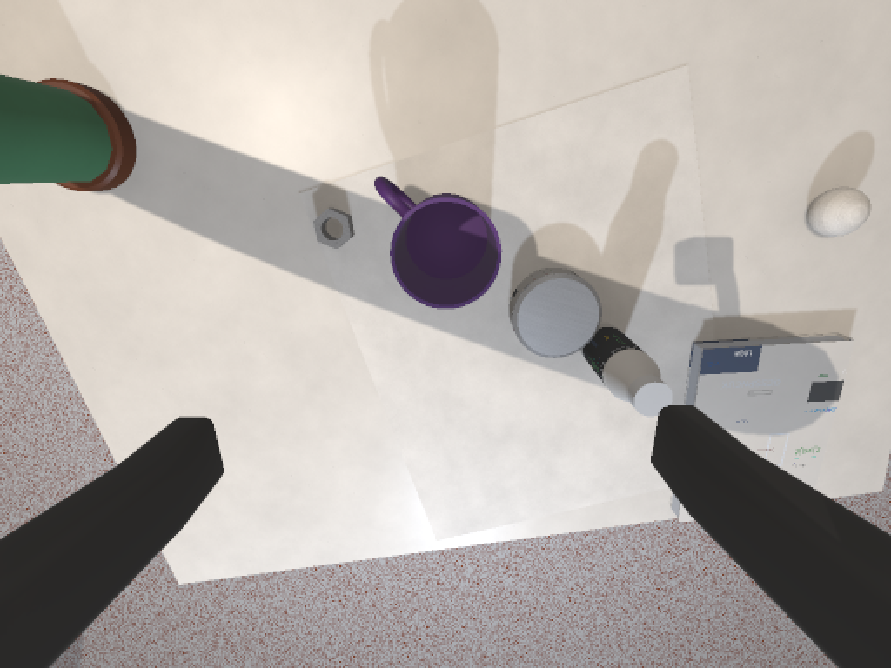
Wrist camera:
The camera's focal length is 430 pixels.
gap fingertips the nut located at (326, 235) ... 34.6 cm
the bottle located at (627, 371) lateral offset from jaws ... Right: 15.4 cm
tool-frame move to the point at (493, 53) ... Right: 4.5 cm, then up: 15.6 cm, then forward: 34.1 cm
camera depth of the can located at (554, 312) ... 40.7 cm
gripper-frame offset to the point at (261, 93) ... Left: 15.7 cm, then up: 12.6 cm, then forward: 34.4 cm
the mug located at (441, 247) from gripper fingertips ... 33.4 cm
